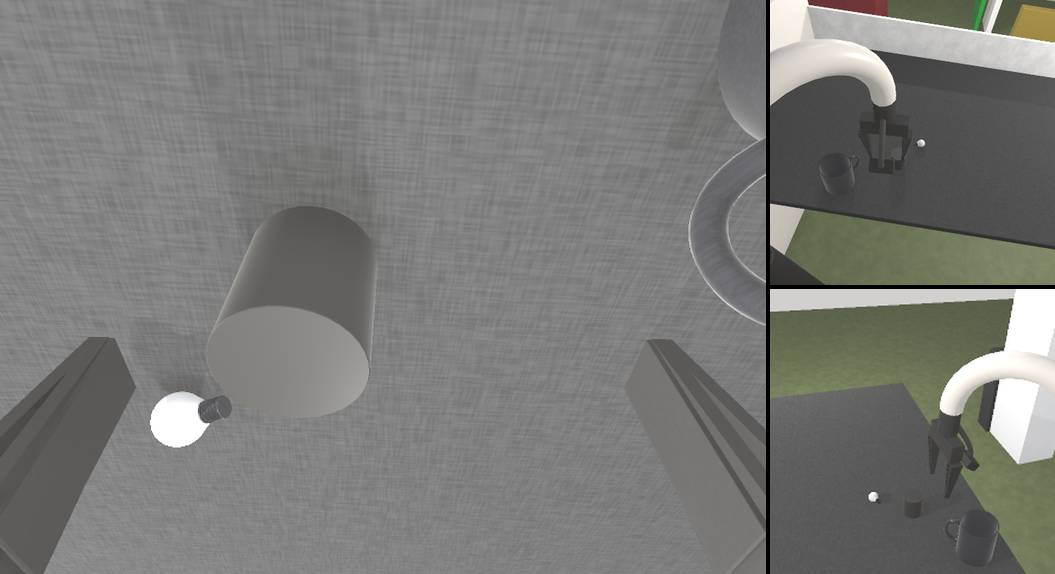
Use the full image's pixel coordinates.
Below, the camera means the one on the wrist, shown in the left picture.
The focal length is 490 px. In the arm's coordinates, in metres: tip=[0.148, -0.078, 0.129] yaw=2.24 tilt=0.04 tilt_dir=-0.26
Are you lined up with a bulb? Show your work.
Bulb: pixel (186, 417)
Going straight down, the gripper lands at: (391, 130)
Gap right in the picture: about -0.098 m
Gap up in the picture: about -0.138 m
Picture right, in the arm's axes = (cos(yaw), sin(yaw)) = (cos(2.24), sin(2.24)) = (-0.620, 0.784)
Picture up, in the arm's axes = (-sin(yaw), cos(yaw)) = (-0.784, -0.620)
Move = gap right * picture right + gap up * picture up = -0.098 * (-0.620, 0.784) + (-0.138) * (-0.784, -0.620) = (0.169, 0.009) m
Goal = tip + move = (0.148, -0.078) + (0.169, 0.009) = (0.317, -0.069) m
Length of the move = sqrt(0.169^2 + 0.009^2) = 0.169 m
Lined up (within 0.02 m)? 0.169 >= 0.02, so no
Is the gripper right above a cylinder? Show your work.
Cylinder: pixel (298, 315)
Going straight down, the gripper lands at: (391, 130)
Gap right in the picture: about -0.026 m
Gap up in the picture: about -0.034 m
Picture right, in the arm's axes = (cos(yaw), sin(yaw)) = (cos(2.24), sin(2.24)) = (-0.620, 0.784)
Picture up, in the arm's axes = (-sin(yaw), cos(yaw)) = (-0.784, -0.620)
Move = gap right * picture right + gap up * picture up = -0.026 * (-0.620, 0.784) + (-0.034) * (-0.784, -0.620) = (0.043, 0.001) m
Goal = tip + move = (0.148, -0.078) + (0.043, 0.001) = (0.191, -0.077) m
Length of the move = sqrt(0.043^2 + 0.001^2) = 0.043 m
Lined up (within 0.02 m)? 0.043 >= 0.02, so no
